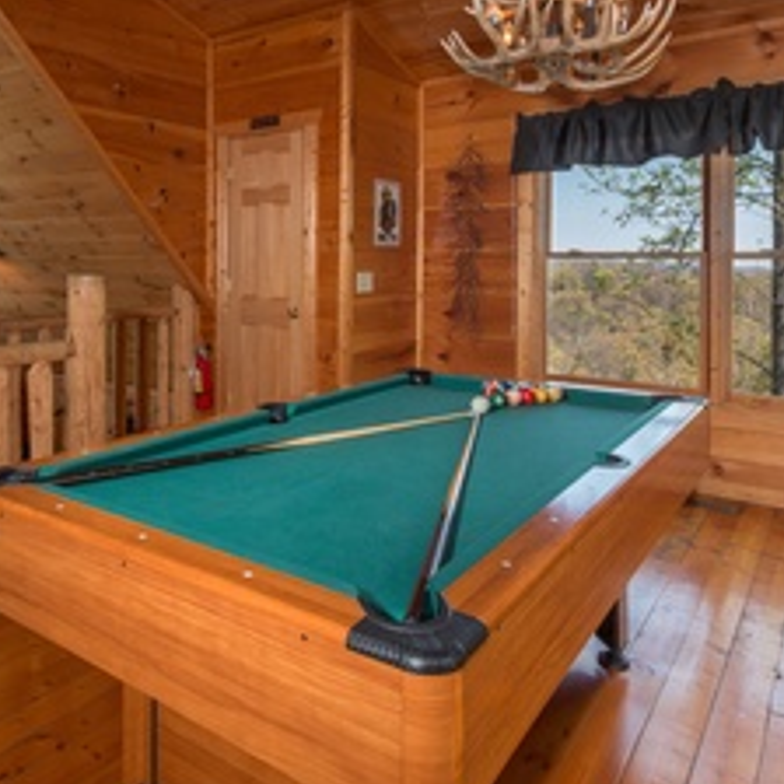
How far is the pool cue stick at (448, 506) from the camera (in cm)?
113.7
